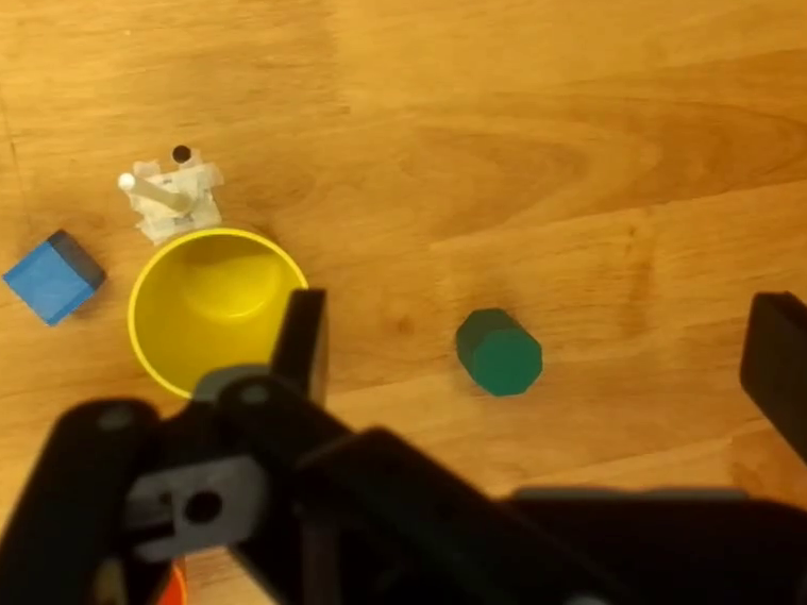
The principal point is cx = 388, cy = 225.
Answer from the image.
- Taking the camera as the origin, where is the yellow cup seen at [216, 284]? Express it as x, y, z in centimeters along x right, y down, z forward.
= (-8.9, 3.0, 40.6)
